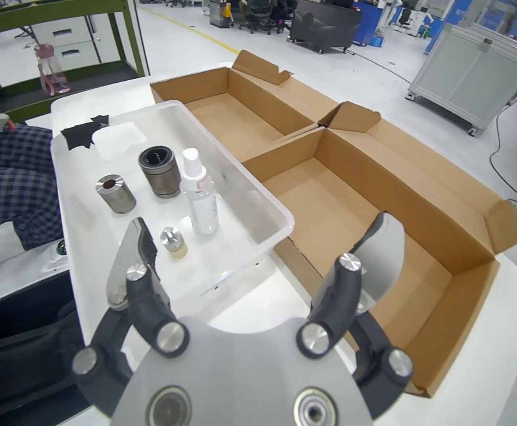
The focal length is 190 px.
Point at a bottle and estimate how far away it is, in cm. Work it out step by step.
Position in the image: (200, 197)
Opposite edges: (185, 195), (213, 187)
Apparent span = sqrt((213 - 185)^2 + (195 - 187)^2) = 29 px
Physical span ≈ 3.3 cm
Depth = focal length * physical span / apparent span = 190 * 3.3 / 29 = 21.6 cm
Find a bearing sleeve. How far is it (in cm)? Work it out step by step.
Position in the image: (158, 172)
Opposite edges: (152, 147), (169, 198)
Apparent span = sqrt((169 - 152)^2 + (198 - 147)^2) = 54 px
Physical span ≈ 8.3 cm
Depth = focal length * physical span / apparent span = 190 * 8.3 / 54 = 29.2 cm
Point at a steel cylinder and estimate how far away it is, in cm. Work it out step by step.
Position in the image: (115, 193)
Opposite edges: (103, 177), (131, 210)
Apparent span = sqrt((131 - 103)^2 + (210 - 177)^2) = 43 px
Physical span ≈ 6.2 cm
Depth = focal length * physical span / apparent span = 190 * 6.2 / 43 = 27.4 cm
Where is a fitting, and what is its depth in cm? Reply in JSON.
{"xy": [173, 239], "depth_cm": 24.0}
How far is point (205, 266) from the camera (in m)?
0.266
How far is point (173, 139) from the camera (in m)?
0.371
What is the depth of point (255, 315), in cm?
23.3
